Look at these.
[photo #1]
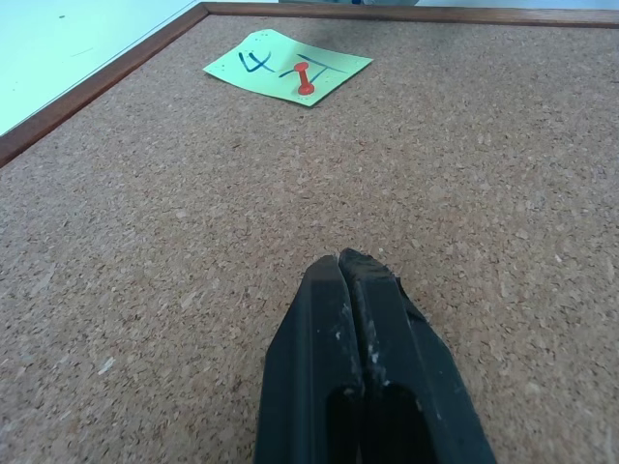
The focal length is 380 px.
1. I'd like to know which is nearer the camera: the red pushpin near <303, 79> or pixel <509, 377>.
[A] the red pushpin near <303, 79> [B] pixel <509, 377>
[B] pixel <509, 377>
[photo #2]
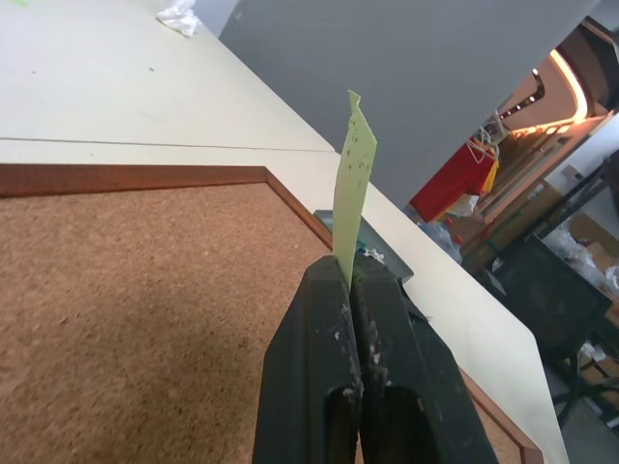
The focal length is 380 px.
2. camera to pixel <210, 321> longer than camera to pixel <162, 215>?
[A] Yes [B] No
[B] No
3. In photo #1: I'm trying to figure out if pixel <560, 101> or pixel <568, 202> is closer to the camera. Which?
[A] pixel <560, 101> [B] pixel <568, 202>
[B] pixel <568, 202>
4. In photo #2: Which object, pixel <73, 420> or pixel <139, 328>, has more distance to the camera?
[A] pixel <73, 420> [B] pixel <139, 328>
[B] pixel <139, 328>
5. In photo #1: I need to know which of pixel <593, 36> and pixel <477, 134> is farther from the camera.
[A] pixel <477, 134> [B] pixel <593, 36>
[B] pixel <593, 36>
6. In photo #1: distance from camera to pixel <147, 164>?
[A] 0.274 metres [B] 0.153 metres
[B] 0.153 metres
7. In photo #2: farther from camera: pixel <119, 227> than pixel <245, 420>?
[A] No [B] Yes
[B] Yes
